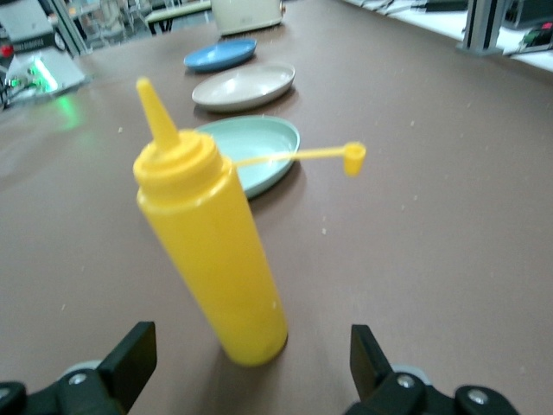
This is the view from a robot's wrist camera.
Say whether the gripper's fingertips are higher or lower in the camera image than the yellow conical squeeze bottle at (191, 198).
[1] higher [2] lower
2
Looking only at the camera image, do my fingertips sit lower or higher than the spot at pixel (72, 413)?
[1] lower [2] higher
2
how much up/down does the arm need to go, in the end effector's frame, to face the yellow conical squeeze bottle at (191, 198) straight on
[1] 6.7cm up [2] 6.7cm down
1
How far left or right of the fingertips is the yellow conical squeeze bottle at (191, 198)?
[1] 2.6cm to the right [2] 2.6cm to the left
2
